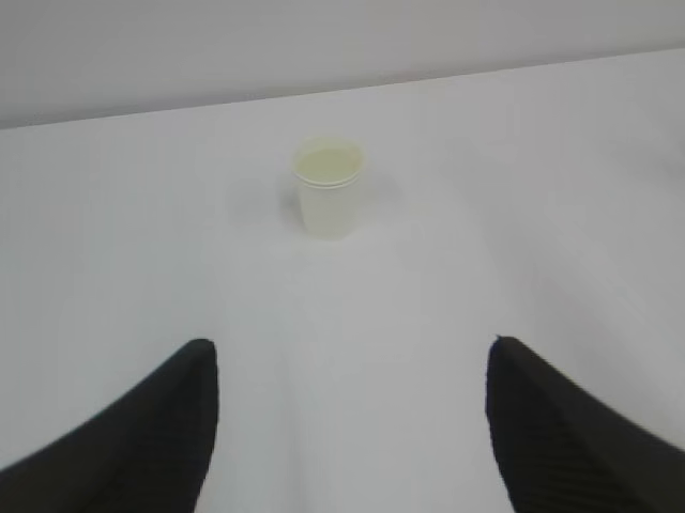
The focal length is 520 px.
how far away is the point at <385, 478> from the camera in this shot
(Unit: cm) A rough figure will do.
34 centimetres

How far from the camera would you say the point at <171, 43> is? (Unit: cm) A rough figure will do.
63 centimetres

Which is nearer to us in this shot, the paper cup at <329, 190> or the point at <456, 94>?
The paper cup at <329, 190>

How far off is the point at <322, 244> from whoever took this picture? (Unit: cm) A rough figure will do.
49 centimetres

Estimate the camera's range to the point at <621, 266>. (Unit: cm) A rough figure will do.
47 centimetres

